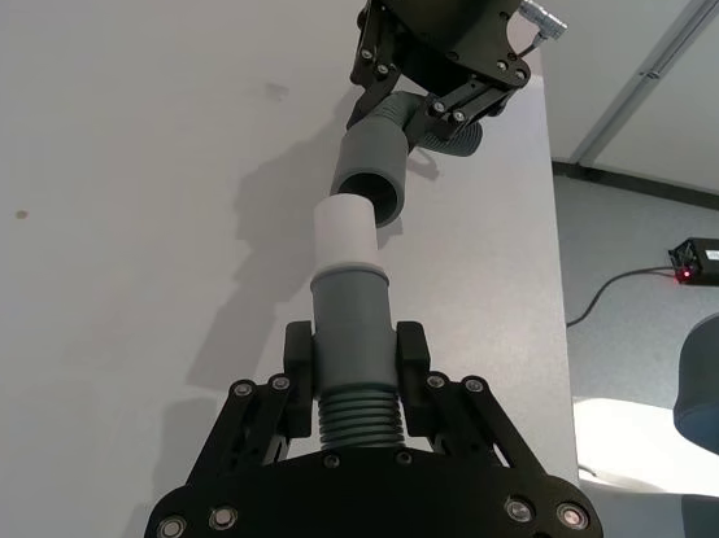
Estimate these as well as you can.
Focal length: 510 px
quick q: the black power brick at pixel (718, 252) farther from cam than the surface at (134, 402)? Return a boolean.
true
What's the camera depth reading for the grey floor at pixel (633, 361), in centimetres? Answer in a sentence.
In this image, the depth of the grey floor at pixel (633, 361) is roughly 118.1 centimeters.
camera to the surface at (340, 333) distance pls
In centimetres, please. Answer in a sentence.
The camera sees the surface at (340, 333) at a depth of 15.3 centimeters.
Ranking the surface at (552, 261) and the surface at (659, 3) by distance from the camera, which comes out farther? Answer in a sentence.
Between the surface at (552, 261) and the surface at (659, 3), the greater distance from the camera belongs to the surface at (659, 3).
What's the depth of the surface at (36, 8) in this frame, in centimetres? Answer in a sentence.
The surface at (36, 8) appears at a camera distance of 35.9 centimeters.
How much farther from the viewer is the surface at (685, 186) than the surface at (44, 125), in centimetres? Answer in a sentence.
The distance from the camera to the surface at (685, 186) exceeds that to the surface at (44, 125) by 114.5 centimeters.
